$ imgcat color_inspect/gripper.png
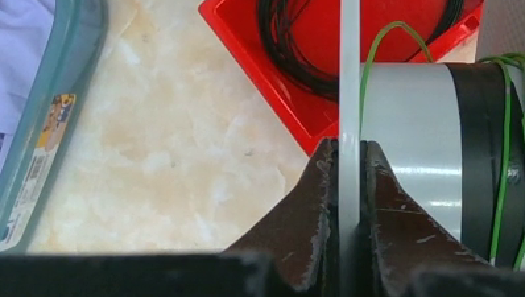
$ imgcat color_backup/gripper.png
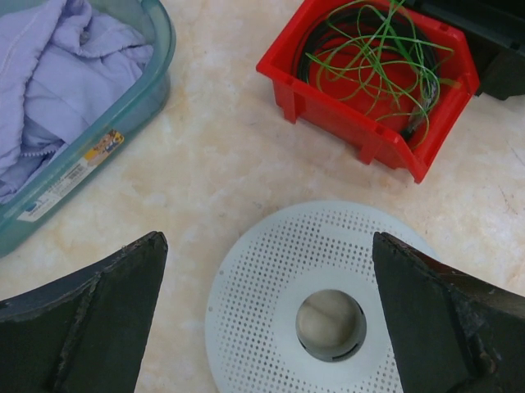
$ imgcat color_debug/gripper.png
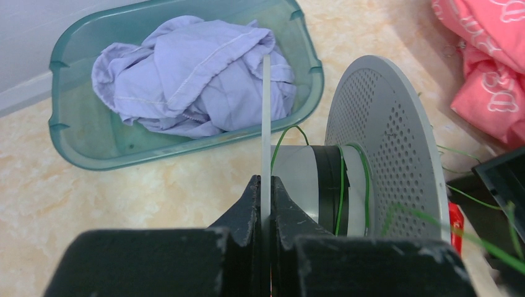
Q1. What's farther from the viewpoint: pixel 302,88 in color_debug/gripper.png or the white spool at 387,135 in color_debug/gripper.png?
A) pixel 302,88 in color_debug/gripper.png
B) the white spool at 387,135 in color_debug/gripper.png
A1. A

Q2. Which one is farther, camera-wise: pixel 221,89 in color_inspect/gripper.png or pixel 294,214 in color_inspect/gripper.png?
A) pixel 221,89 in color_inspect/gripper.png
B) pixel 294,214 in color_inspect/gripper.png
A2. A

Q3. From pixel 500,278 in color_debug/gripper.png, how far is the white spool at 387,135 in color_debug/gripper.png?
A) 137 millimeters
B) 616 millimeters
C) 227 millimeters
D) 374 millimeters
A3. D

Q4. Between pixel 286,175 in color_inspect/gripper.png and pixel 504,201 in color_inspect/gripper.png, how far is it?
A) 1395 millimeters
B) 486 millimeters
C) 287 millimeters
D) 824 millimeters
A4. C

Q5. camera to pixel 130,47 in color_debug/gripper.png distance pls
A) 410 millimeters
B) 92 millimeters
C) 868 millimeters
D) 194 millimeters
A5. A

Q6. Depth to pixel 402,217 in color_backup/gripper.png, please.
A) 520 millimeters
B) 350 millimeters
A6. B

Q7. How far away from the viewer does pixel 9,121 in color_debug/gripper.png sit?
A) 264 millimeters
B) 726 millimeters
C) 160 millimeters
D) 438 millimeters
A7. D

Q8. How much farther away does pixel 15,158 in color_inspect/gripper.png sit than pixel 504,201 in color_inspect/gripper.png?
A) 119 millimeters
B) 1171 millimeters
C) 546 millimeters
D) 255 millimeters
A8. D

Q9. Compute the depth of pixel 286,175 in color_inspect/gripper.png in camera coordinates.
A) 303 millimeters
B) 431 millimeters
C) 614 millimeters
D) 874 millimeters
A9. B

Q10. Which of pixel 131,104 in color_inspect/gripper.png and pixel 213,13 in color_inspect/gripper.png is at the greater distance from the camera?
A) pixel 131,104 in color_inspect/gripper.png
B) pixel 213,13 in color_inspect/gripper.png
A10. A

